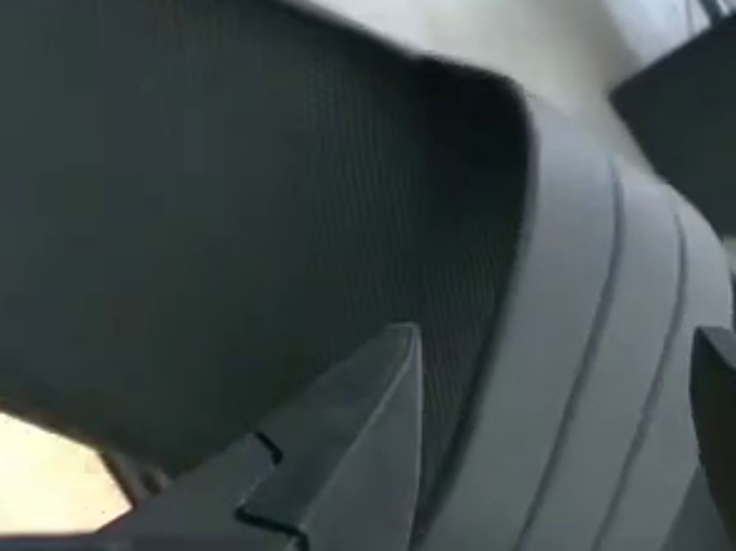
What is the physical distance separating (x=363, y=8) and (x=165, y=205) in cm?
198.6

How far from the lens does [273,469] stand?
0.069 meters

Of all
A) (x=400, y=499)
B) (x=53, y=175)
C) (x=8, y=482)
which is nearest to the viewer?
(x=400, y=499)

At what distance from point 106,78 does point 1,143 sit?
0.78 inches

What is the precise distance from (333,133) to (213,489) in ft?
0.329

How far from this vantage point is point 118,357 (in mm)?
153

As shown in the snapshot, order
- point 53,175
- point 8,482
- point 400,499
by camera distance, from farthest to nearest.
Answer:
1. point 8,482
2. point 53,175
3. point 400,499

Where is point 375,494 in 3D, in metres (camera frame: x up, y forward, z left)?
(-0.020, 0.077, -0.001)

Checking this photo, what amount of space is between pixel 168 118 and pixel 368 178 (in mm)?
37

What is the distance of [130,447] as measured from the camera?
15.2 cm

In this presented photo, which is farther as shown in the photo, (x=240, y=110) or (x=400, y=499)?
(x=240, y=110)

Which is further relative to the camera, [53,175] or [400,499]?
[53,175]

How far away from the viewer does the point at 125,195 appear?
15.1cm

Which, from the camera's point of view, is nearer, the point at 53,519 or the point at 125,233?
the point at 125,233

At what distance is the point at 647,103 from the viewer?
2424 millimetres

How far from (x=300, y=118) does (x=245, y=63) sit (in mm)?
14

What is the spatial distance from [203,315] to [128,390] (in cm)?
1.8

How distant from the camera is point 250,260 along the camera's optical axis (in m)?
0.157

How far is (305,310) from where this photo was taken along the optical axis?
16.0 cm

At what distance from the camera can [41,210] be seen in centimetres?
14.8

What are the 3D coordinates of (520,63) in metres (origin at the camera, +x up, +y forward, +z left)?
(0.622, 2.327, -0.446)

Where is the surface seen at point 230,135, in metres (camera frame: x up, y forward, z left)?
(0.026, 0.154, 0.024)

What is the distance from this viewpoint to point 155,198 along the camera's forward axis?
0.153m
